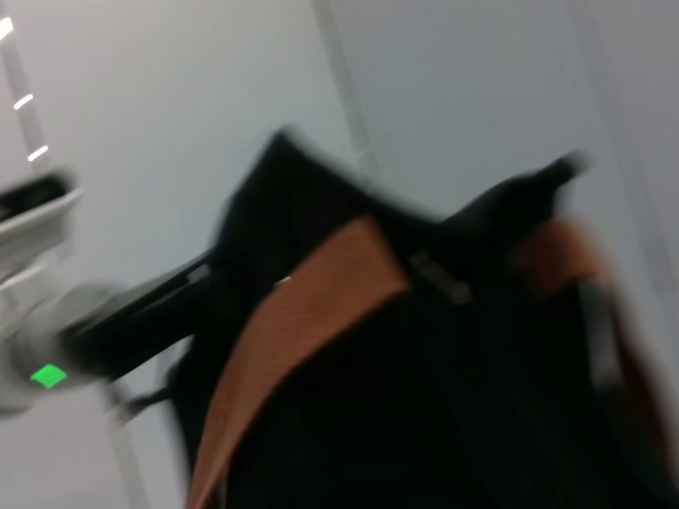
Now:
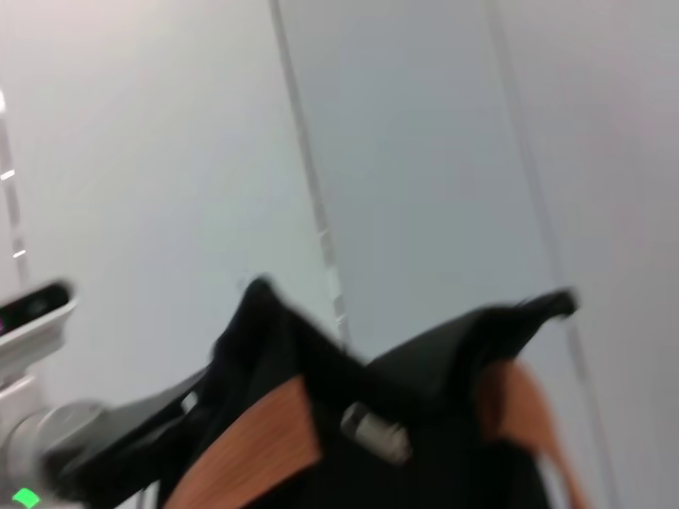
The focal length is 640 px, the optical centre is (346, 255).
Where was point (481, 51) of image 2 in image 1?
out of view
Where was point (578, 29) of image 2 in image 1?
out of view
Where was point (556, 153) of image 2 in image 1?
[631, 42]
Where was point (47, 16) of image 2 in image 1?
out of view
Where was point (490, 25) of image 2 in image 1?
out of view
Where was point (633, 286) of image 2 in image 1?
out of view
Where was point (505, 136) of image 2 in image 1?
[569, 25]
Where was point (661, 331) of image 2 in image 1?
out of view
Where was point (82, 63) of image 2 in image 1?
out of view
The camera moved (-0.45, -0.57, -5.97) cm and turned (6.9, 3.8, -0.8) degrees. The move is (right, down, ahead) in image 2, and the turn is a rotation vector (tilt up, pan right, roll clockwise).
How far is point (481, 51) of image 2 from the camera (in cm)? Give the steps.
Same point in image 1: out of view, so can't triangulate
Depth ~ 62.9 cm
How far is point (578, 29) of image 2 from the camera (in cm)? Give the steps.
Same point in image 1: out of view, so can't triangulate
Depth ~ 54.7 cm
